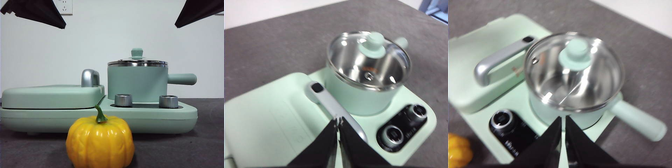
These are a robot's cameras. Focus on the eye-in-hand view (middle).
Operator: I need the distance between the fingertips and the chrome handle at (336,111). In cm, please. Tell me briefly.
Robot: About 11.7 centimetres from the chrome handle at (336,111).
